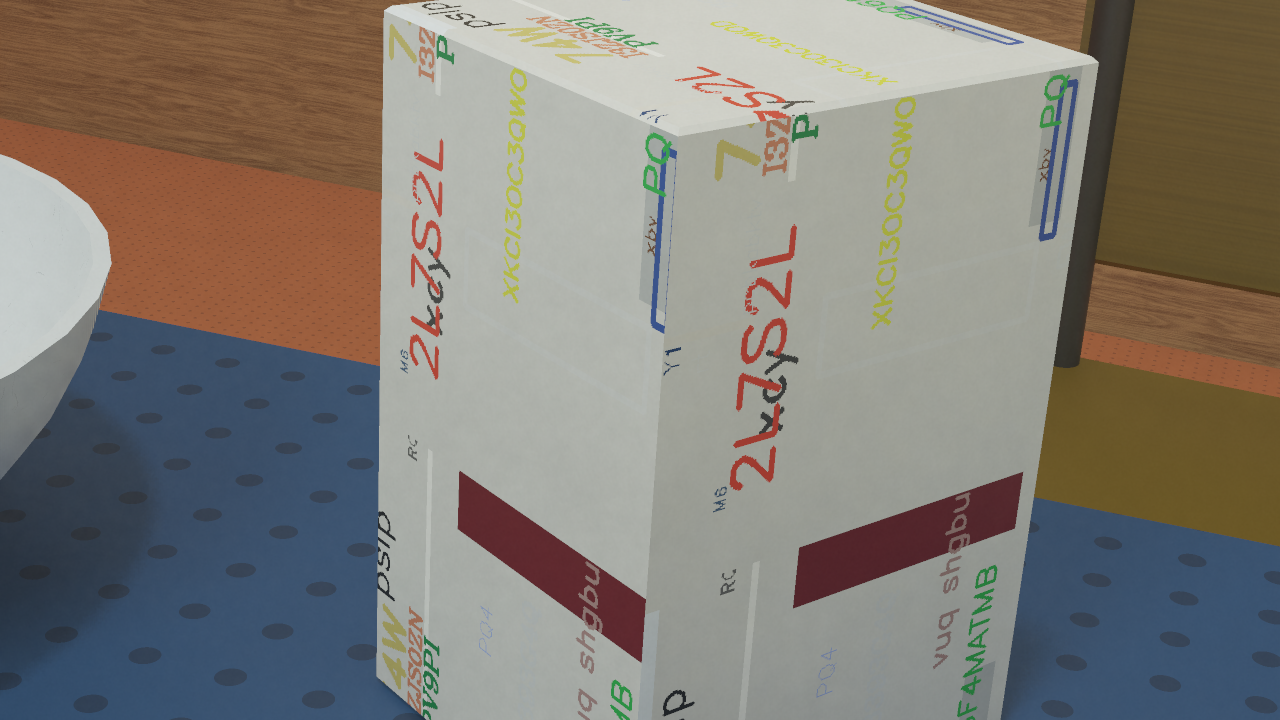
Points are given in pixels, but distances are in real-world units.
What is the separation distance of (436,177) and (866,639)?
0.091m

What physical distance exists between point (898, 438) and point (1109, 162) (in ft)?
4.203

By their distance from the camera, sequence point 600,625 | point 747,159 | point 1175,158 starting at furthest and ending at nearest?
point 1175,158
point 600,625
point 747,159

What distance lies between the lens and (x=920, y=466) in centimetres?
29.8

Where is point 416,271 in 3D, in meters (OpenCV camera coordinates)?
(-0.032, -0.013, 0.302)

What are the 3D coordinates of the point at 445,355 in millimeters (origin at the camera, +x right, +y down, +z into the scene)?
(-28, -1, 300)

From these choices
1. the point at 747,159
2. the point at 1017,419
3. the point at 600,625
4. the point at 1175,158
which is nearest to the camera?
the point at 747,159

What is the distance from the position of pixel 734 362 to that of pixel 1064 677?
11.6 centimetres

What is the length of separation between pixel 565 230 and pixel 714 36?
0.039m

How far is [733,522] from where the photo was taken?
0.277 m

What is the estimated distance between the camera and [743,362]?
0.879ft

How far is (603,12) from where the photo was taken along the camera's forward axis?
29.8 centimetres

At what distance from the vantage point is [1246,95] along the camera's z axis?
1.474m

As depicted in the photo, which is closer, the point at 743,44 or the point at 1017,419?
the point at 743,44

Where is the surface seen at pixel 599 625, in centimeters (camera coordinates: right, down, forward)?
(-0.5, 3.6, 28.2)

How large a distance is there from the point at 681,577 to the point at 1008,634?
0.247 ft

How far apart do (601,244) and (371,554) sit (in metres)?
0.130

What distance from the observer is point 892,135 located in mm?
270

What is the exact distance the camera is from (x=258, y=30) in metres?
3.254

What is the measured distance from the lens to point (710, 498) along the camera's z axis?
27.3 centimetres

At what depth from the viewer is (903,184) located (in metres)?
0.275

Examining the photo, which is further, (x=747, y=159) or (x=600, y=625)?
(x=600, y=625)

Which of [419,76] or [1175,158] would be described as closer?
[419,76]
